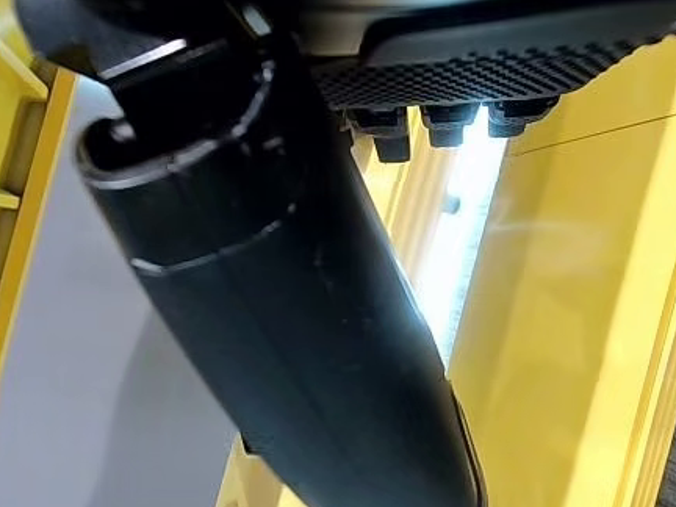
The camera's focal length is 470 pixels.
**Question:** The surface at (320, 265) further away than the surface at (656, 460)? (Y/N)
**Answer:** N

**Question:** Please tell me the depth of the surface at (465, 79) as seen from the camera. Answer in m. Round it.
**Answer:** 0.07

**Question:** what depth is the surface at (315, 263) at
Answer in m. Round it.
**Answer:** 0.08

